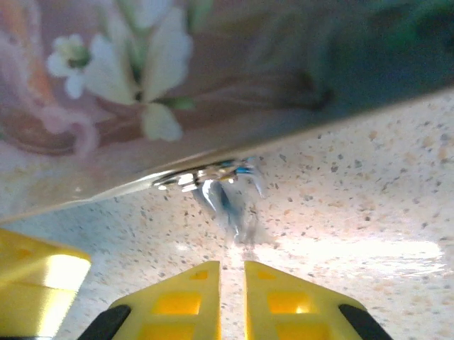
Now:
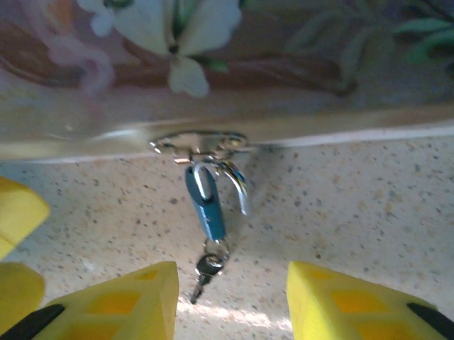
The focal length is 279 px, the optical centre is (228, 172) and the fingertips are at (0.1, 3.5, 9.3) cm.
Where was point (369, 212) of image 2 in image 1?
[420, 163]
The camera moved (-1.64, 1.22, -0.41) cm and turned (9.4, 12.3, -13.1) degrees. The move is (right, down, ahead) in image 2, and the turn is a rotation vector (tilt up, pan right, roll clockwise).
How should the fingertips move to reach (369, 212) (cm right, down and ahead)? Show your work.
Same point in image 1: (420, 163)
Lens distortion: small
Without the rotation = (420, 163) rotated by (-9.4, -12.3, 13.1) degrees = (338, 241)
Disparity in x = 338 - 369 = -31 px
Pixels from centre = 338 - 228 = 110 px
Depth = (focal length × move right - pixels from centre × move ahead) / disparity = (279 × (-1.64) - 110 × (-0.41)) / (-31) = (-457.56 - (-45.1)) / (-31) = -412.46 / (-31) = 13.3 cm
Right of the camera = (x - centre x) × depth / focal length = (369 - 228) × 13.3 / 279 = 6.7 cm
Down from the camera = (y - centre y) × depth / focal length = (212 - 172) × 13.3 / 279 = 1.9 cm
Offset = (right, down, depth) - fingertips = (6.7, 1.9, 13.3) - (0.1, 3.5, 9.3) = (6.6, -1.6, 4.0) cm
Between the fingers? no
